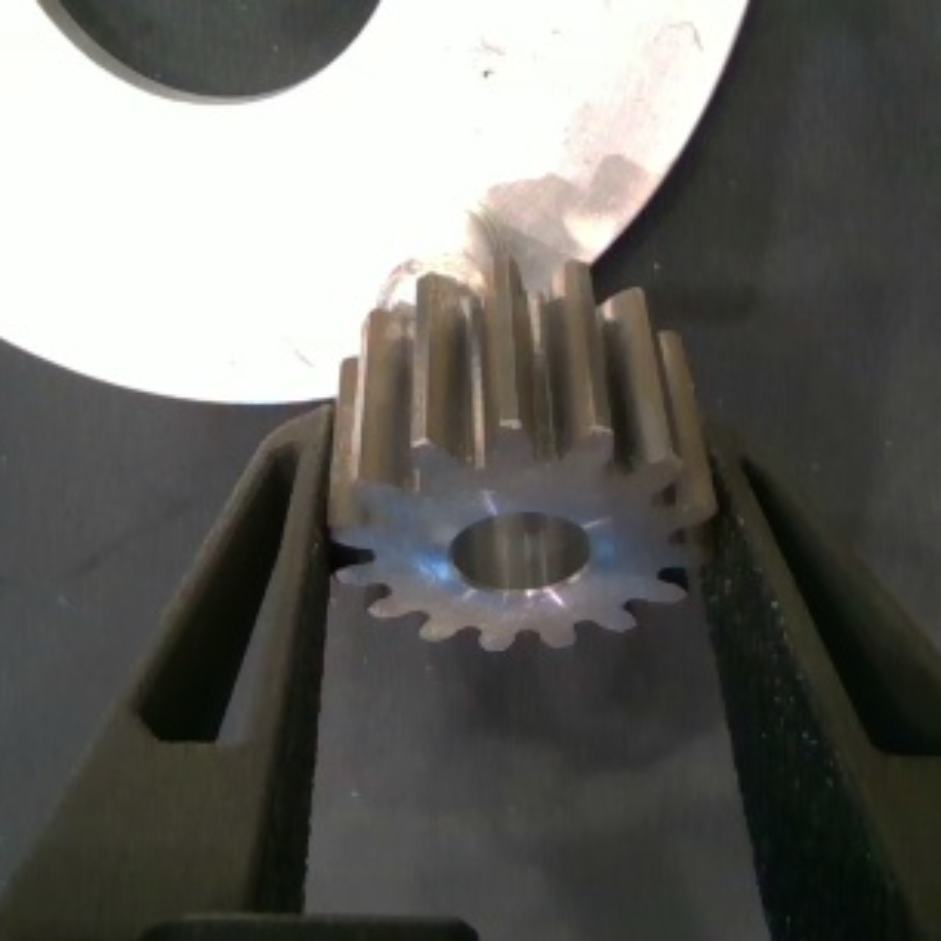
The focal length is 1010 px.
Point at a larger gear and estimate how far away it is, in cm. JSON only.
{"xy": [519, 458], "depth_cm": 9.8}
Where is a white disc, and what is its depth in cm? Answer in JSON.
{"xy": [168, 232], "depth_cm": 14.3}
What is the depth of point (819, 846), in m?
0.081
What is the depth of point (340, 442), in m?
0.109
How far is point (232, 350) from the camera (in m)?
0.151
